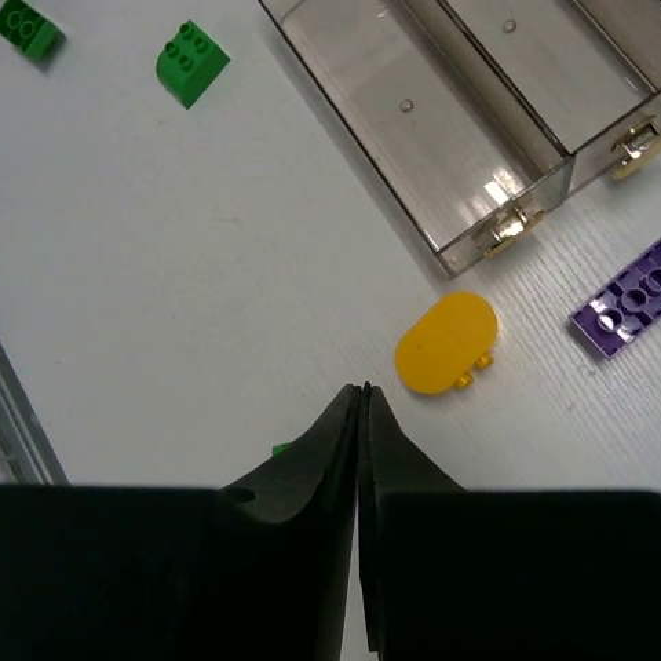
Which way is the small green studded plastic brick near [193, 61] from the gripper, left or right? Hmm, left.
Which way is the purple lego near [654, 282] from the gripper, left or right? Hmm, right.
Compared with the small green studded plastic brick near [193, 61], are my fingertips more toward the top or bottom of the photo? The fingertips are closer to the bottom edge than the small green studded plastic brick near [193, 61].
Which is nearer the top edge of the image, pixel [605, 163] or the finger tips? Pixel [605, 163] is nearer the top of the image than the finger tips.
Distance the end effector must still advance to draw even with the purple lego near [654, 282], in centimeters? Approx. 12.5 cm.
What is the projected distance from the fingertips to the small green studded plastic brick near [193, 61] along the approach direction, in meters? Around 0.295 m to go.
